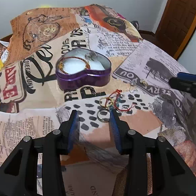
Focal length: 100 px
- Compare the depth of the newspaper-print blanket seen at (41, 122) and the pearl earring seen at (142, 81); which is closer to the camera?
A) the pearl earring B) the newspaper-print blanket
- B) the newspaper-print blanket
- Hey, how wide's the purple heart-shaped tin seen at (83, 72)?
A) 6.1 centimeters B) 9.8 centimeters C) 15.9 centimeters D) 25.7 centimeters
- B) 9.8 centimeters
